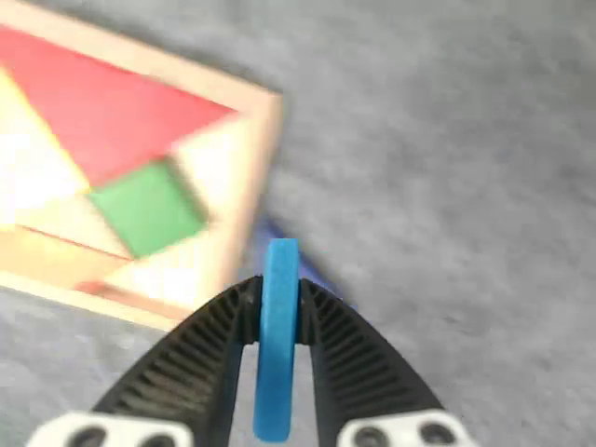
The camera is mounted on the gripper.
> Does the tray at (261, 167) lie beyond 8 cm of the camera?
Yes
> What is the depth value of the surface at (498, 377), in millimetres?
220 mm
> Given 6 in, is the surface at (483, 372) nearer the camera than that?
No
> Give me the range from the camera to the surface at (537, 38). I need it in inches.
6.1 in
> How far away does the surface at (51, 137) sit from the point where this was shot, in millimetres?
163 mm
